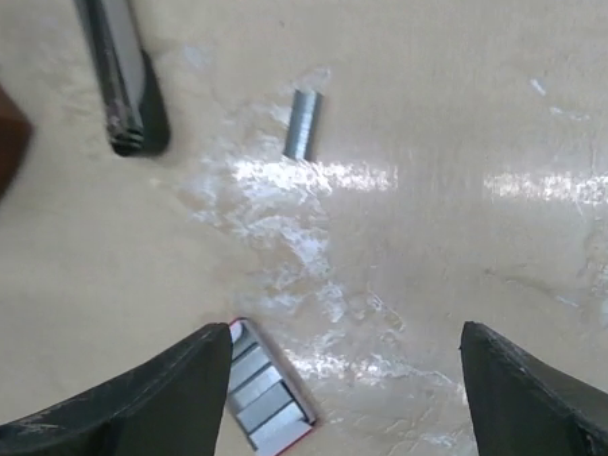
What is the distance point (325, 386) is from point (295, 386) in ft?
0.06

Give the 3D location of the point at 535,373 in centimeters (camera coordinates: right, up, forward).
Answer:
(4.5, -2.8, 9.7)

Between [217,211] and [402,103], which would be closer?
[402,103]

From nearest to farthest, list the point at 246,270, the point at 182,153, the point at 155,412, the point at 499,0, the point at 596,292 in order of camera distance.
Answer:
the point at 155,412
the point at 596,292
the point at 499,0
the point at 246,270
the point at 182,153

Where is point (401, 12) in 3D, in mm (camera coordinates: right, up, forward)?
(49, 107, 271)

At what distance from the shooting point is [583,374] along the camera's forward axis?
0.23 meters

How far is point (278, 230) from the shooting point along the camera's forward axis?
295 mm

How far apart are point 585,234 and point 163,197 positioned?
0.23 metres

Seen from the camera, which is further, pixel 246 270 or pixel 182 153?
pixel 182 153

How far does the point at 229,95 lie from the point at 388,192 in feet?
0.36

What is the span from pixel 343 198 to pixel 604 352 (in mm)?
146

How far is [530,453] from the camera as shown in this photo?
8.4 cm

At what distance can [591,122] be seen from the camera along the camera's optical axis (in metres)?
0.23

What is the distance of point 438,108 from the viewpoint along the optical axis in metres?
0.26

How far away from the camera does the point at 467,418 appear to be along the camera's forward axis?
0.812ft

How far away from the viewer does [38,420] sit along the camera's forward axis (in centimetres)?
8.3

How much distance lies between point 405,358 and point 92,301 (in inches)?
8.12

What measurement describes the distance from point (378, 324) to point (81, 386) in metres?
0.21

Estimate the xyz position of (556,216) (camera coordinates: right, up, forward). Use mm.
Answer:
(116, 5, 235)

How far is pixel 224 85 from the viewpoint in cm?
31.3

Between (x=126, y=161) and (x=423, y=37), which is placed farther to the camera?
(x=126, y=161)

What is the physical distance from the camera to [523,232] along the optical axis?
241mm

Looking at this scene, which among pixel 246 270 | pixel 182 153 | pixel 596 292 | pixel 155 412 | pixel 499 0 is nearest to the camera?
pixel 155 412
